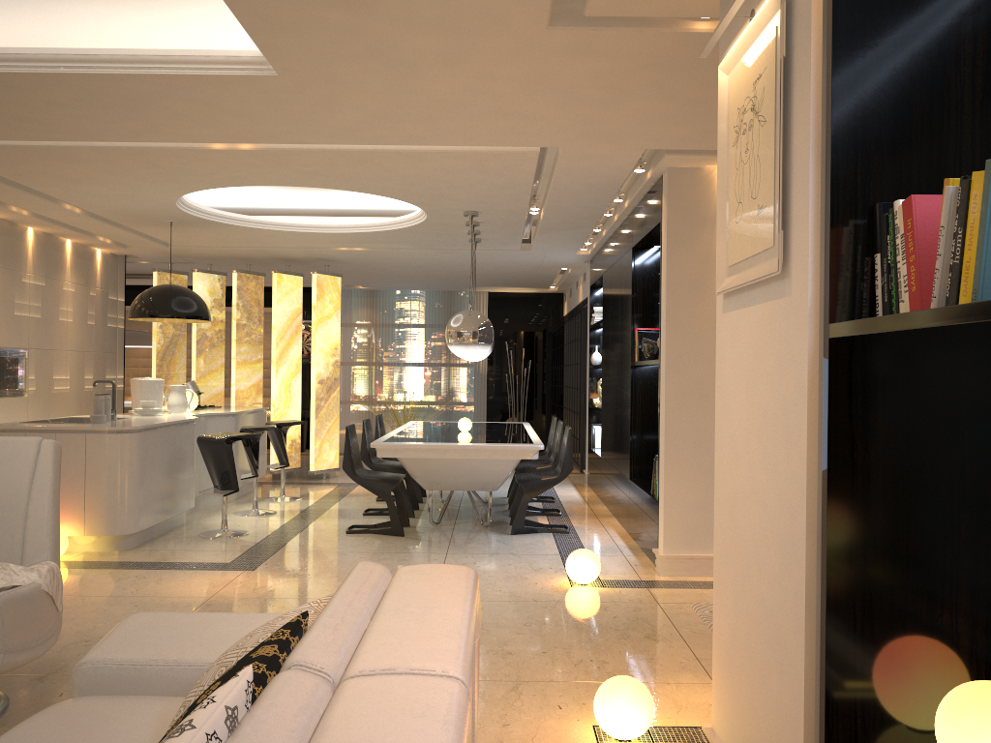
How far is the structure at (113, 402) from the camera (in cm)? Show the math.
Opposite edges: (94, 380), (115, 419)
True span: about 34.1 cm
Span in the image = sqrt((115 - 94)^2 + (419 - 380)^2) = 44 px
Focal length: about 860 px
Depth = focal length * true span / span in the image = 860 * 34.1 / 44 = 666.5 cm
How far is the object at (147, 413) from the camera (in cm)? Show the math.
Opposite edges: (132, 414), (165, 412)
True span: about 28.2 cm
Span in the image = sqrt((165 - 132)^2 + (414 - 412)^2) = 33 px
Depth = focal length * true span / span in the image = 860 * 28.2 / 33 = 734.9 cm
